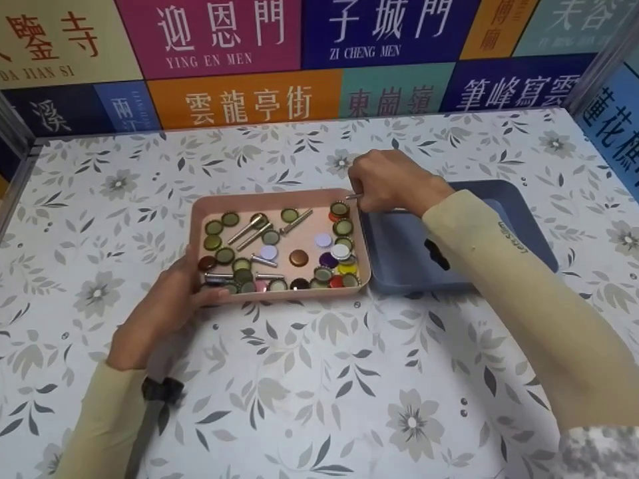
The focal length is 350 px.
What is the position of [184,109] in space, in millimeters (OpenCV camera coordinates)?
(-287, -275, 722)

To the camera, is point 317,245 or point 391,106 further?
point 391,106

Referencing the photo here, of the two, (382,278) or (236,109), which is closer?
(382,278)

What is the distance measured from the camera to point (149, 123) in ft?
2.400

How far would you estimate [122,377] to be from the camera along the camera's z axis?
13.59 inches

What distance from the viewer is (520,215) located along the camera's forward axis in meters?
0.598

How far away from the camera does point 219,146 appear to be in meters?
0.691

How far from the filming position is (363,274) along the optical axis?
54.4 centimetres

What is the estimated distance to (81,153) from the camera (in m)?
0.666

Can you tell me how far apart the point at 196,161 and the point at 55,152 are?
293 millimetres

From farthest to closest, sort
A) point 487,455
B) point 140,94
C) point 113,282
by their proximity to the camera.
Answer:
point 140,94
point 113,282
point 487,455

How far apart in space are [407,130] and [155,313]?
1.955 feet

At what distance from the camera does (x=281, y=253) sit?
55.5 centimetres

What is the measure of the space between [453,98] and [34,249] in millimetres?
865

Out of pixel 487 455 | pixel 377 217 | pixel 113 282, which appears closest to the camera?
pixel 487 455

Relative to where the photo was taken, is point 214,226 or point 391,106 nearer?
point 214,226

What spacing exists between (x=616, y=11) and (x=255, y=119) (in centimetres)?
68.3

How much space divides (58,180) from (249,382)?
1.749 ft

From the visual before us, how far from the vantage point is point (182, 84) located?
0.678m

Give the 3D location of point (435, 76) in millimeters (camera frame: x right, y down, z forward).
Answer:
(232, -332, 748)

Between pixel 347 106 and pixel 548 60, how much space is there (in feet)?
1.331

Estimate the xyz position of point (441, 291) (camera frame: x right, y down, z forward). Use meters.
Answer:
(0.181, 0.078, 0.544)

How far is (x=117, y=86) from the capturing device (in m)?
0.661
